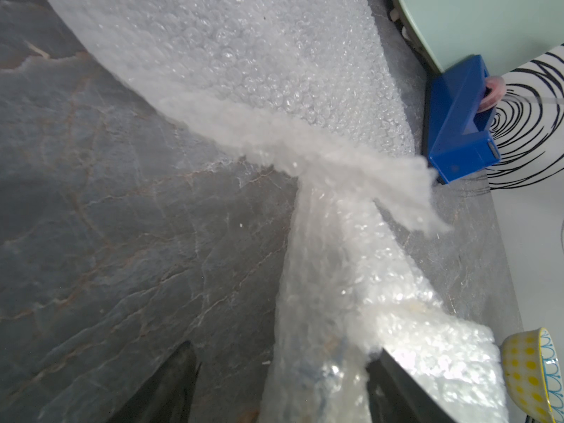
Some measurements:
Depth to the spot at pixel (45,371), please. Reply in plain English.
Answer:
Looks like 76 mm.
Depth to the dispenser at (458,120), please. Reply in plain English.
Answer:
Looks like 285 mm.
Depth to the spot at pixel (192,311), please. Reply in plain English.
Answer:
Looks like 107 mm.
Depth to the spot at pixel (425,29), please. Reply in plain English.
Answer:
Looks like 296 mm.
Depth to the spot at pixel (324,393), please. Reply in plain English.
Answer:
Looks like 77 mm.
